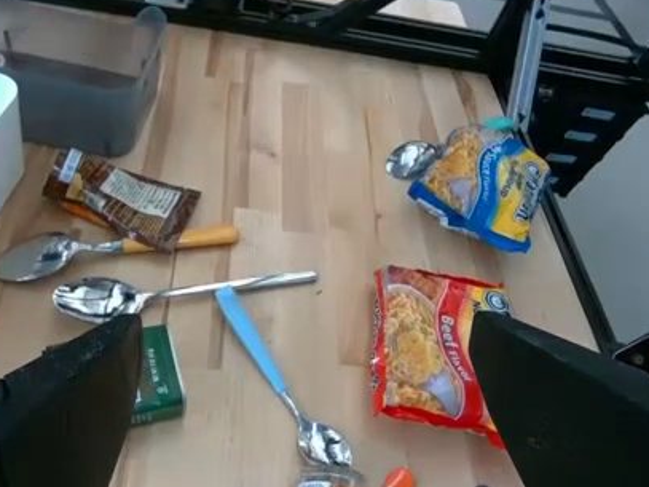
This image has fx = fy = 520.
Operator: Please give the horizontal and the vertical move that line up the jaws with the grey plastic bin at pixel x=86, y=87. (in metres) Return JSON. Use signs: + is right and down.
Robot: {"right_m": -0.159, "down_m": -0.031}
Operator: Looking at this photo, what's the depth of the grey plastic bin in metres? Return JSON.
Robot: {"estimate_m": 0.432}
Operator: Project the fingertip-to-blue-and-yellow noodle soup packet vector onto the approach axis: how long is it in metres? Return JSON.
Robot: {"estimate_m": 0.366}
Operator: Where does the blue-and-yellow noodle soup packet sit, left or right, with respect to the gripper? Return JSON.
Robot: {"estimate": "right"}
